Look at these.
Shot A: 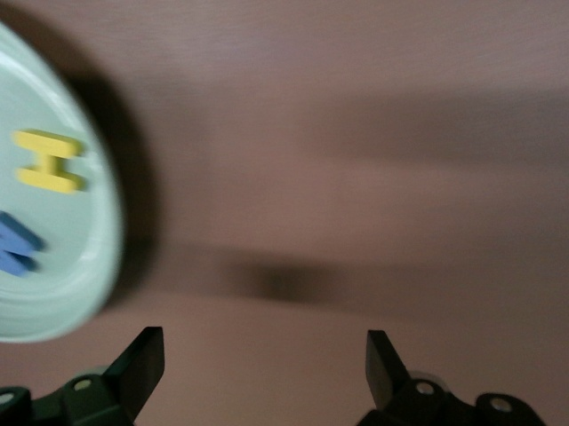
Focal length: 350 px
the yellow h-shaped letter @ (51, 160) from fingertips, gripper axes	Left by 0.115 m, up by 0.090 m, forward by 0.024 m
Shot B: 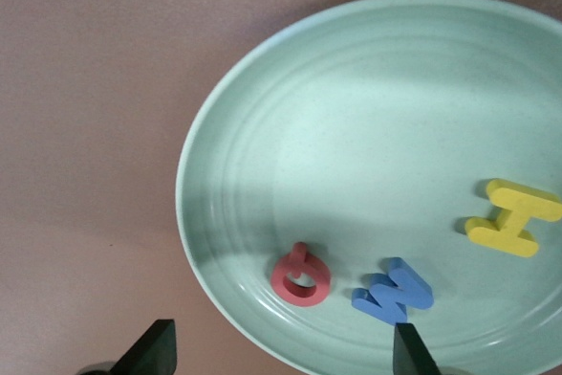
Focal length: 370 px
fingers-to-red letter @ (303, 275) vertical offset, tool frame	Up by 0.017 m
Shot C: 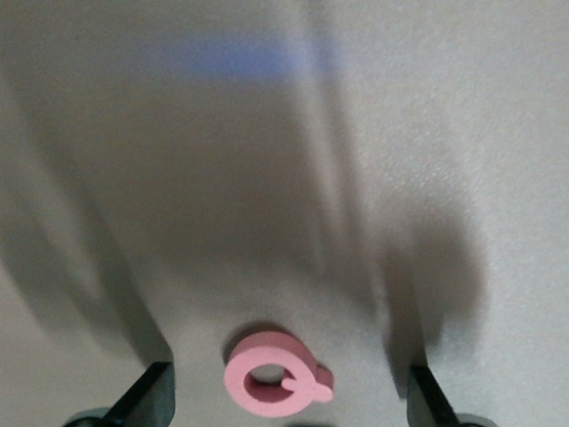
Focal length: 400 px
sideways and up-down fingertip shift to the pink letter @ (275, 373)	Left by 0.005 m, up by 0.014 m
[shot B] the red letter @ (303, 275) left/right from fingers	Right by 0.007 m
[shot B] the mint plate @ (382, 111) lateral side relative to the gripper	Right
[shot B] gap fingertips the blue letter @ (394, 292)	0.063 m
